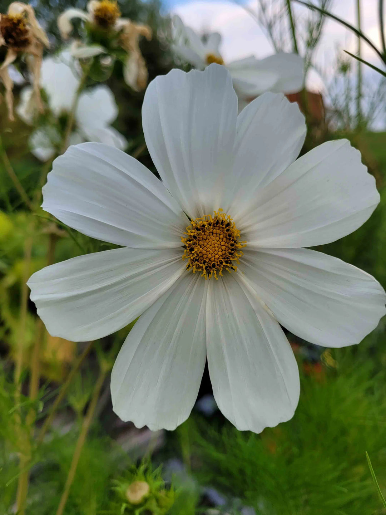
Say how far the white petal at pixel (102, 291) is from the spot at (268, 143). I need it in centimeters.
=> Close to 4.5 centimeters.
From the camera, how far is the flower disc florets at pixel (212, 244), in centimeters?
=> It's roughly 10.6 centimeters from the lens.
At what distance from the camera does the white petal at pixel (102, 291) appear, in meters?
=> 0.100 meters or so.
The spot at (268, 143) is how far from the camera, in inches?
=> Its depth is about 3.8 inches.
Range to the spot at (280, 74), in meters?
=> Its depth is about 0.131 meters.
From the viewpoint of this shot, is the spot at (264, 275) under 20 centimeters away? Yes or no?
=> yes
